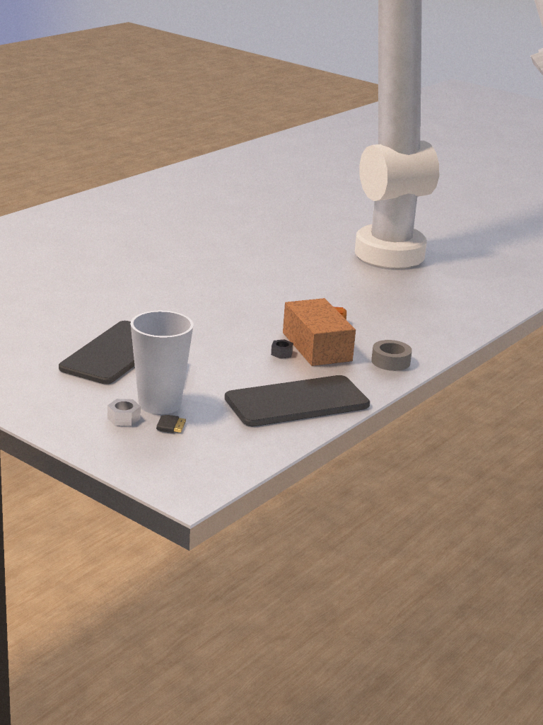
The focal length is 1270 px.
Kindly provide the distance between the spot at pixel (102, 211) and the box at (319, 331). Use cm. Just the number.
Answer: 60
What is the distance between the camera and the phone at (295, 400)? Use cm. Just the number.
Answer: 149
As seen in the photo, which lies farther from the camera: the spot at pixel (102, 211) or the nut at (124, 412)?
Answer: spot at pixel (102, 211)
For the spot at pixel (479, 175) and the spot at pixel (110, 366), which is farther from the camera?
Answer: spot at pixel (479, 175)
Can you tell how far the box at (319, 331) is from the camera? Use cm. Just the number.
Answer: 157
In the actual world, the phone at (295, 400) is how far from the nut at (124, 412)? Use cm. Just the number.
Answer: 21
